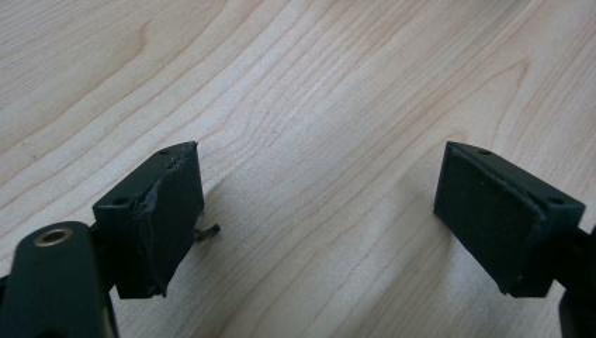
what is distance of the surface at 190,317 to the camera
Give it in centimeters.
Looks like 9 cm.
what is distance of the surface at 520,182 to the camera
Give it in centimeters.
Looks like 6 cm.
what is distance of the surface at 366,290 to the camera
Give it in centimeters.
Looks like 9 cm.
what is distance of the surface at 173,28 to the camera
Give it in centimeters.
Looks like 13 cm.
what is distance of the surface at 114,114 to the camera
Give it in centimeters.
Looks like 12 cm.
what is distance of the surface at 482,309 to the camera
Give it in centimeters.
Looks like 9 cm.
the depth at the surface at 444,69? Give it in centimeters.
I'd say 13 cm.
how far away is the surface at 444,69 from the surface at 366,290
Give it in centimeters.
My estimate is 9 cm.
